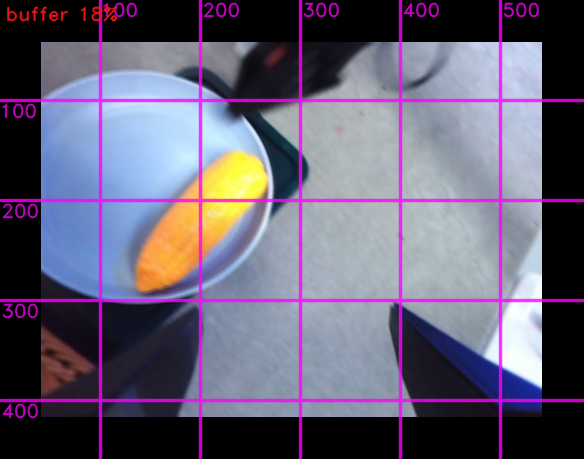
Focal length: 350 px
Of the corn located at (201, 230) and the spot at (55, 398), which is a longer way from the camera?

corn located at (201, 230)

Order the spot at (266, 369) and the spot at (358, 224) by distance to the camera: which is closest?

spot at (266, 369)

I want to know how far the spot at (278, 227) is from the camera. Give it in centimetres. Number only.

33.5

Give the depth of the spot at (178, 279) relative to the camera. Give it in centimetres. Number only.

26.7

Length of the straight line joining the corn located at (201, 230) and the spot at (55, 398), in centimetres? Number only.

20.0

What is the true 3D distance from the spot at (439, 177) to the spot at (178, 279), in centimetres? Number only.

30.6

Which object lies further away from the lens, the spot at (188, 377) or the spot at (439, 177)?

spot at (439, 177)

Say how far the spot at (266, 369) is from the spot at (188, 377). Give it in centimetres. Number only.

19.4

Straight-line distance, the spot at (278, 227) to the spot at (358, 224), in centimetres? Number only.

8.4

